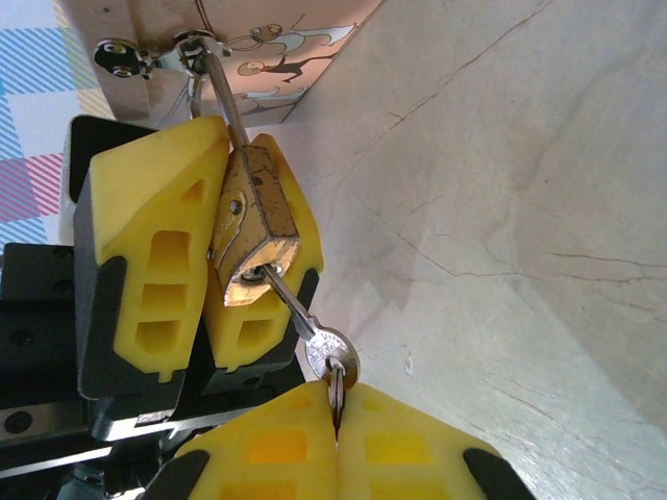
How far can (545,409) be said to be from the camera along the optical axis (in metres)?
0.099

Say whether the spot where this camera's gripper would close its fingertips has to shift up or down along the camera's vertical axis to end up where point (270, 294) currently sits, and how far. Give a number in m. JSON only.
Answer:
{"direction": "up", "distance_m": 0.023}

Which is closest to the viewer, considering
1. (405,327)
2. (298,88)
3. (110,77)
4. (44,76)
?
(110,77)

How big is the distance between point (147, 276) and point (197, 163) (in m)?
0.029

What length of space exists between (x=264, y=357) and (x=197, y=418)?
1.12 inches

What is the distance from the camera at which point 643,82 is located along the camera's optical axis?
0.065m

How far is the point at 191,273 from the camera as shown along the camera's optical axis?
0.100m

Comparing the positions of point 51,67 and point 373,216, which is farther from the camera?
point 51,67

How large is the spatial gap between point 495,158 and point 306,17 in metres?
0.072

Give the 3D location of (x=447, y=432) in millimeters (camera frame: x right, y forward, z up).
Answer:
(20, 68, -30)

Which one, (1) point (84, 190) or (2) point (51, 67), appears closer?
(1) point (84, 190)

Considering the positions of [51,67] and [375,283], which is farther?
[51,67]

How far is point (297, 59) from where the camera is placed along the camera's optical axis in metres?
0.152

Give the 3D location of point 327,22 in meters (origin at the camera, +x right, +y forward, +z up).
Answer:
(0.000, 0.129, 0.073)

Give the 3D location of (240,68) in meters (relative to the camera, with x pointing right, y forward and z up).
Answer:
(-0.032, 0.146, 0.066)

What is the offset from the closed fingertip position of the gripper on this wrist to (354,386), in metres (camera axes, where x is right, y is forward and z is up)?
(0.004, -0.005, 0.006)

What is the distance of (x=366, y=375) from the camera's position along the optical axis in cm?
20.5

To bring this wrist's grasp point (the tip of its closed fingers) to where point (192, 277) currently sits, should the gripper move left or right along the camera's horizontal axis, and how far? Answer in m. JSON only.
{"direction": "left", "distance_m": 0.035}

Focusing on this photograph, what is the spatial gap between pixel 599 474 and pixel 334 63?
0.155m

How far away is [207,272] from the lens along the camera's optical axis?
4.10 inches

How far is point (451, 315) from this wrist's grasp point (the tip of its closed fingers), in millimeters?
52

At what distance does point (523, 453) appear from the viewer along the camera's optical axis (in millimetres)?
109

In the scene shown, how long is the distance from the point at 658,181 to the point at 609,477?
0.207ft

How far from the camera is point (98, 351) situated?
0.097 metres

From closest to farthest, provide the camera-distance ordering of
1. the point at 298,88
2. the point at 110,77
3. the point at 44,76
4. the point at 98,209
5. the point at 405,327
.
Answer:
the point at 98,209, the point at 110,77, the point at 405,327, the point at 298,88, the point at 44,76

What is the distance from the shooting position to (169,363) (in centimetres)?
10.9

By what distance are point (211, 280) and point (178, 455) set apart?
0.054 m
